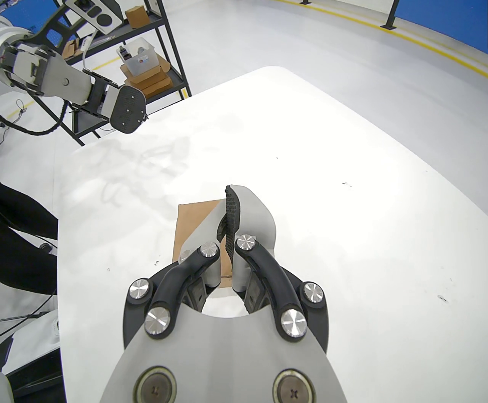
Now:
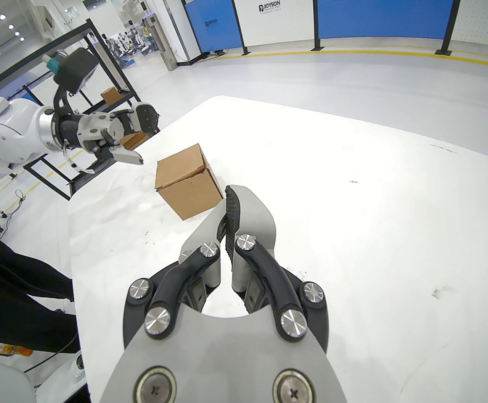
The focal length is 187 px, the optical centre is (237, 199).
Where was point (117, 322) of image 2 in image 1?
hidden
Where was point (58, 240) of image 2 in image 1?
[55, 168]
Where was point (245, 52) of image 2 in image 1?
[305, 2]
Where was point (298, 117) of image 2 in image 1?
[386, 151]
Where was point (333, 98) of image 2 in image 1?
[389, 95]
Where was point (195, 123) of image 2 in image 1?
[240, 100]
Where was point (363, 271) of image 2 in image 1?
out of view
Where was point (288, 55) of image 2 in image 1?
[351, 23]
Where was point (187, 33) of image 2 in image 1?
out of view
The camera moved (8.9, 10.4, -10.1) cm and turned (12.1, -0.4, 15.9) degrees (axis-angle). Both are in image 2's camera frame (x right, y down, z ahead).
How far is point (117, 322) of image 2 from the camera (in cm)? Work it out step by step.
Same point in image 1: hidden, so can't triangulate
Depth by eye ~ 24.9 cm
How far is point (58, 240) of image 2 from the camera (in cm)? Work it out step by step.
Same point in image 1: (55, 168)
Lens distortion: too large to triangulate
Depth by eye ~ 148.9 cm
